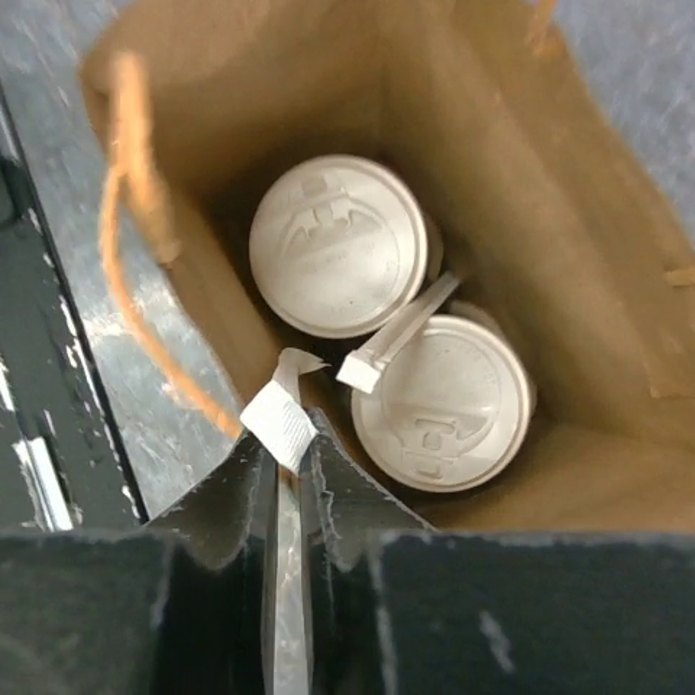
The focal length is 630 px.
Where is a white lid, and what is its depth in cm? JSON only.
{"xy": [336, 238], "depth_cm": 30.4}
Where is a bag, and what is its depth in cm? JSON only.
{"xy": [409, 83], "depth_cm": 27.4}
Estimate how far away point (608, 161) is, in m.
0.179
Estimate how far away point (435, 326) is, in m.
0.314
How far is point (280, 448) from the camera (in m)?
0.115
